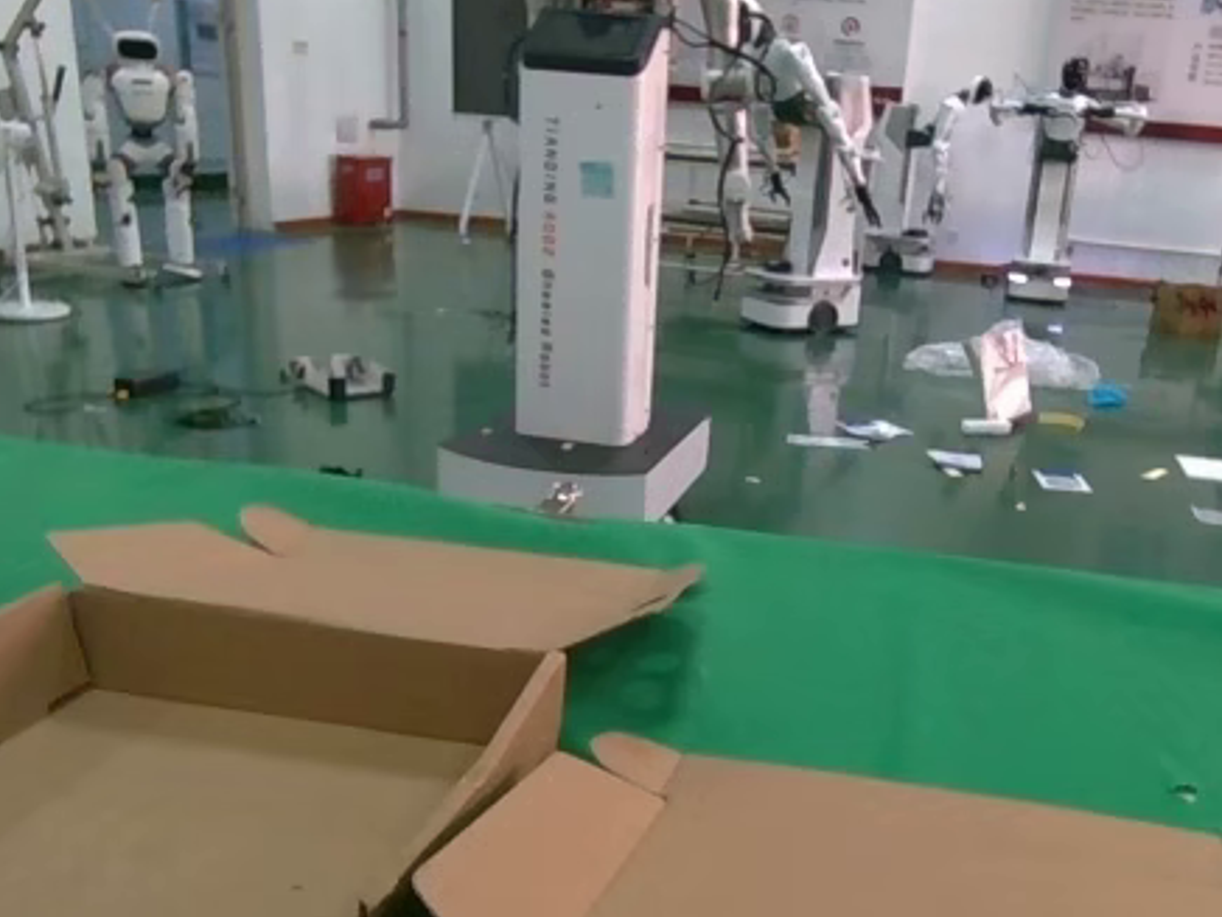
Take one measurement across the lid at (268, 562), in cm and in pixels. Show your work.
True size ≈ 30.8 cm
Endpoints: (55, 533), (643, 615)
Size in the image = √((643 - 55)² + (615 - 533)²) = 594 px
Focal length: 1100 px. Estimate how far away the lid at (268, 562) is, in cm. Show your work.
Depth = focal length · true size / size in the image = 1100 · 30.8 / 594 = 57.0 cm
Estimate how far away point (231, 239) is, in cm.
695.2
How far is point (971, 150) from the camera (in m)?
6.613
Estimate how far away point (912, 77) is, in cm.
660.7
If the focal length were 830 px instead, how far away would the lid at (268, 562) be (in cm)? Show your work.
Depth = focal length · true size / size in the image = 830 · 30.8 / 594 = 43.0 cm
